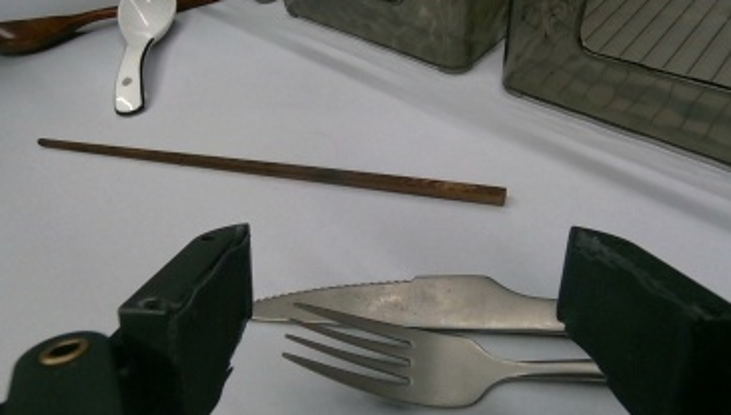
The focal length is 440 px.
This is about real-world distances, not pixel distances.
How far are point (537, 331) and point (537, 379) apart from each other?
1.5cm

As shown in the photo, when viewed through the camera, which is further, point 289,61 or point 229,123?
point 289,61

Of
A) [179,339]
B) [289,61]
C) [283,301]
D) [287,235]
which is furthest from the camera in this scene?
[289,61]

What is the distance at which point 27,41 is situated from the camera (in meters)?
0.31

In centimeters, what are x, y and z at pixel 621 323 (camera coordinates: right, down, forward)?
(4.5, 2.1, 7.6)

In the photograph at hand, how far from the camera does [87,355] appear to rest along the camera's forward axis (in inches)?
2.25

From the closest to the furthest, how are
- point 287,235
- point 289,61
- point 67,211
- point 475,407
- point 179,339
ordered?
point 179,339 → point 475,407 → point 287,235 → point 67,211 → point 289,61

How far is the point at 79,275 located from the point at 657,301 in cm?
19.9

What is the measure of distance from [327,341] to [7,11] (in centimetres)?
44.6

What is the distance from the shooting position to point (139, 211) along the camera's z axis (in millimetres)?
198

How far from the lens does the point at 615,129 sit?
0.623 ft

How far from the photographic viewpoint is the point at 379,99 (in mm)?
227

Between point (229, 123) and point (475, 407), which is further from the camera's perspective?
point (229, 123)

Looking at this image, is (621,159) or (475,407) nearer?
(475,407)

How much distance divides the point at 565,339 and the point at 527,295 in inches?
0.68

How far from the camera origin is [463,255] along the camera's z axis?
0.521ft

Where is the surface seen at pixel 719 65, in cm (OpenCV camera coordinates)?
(16.8, -6.7, 20.7)

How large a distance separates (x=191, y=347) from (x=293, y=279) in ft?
0.32

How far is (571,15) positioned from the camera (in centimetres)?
17.2

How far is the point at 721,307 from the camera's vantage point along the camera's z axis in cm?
6.3

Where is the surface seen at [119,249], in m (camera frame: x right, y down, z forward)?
(-0.106, 0.018, 0.185)

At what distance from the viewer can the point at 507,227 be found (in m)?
0.16

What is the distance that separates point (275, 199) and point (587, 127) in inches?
5.56
